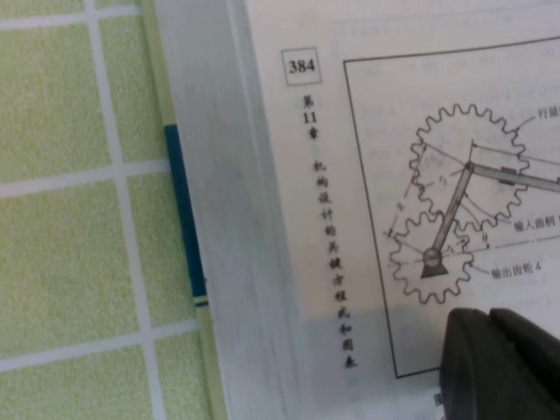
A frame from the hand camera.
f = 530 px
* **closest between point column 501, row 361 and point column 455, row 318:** point column 501, row 361
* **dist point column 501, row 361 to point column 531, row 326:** 0.019 m
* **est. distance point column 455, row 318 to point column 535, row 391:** 0.029 m
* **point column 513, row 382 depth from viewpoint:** 0.081 m
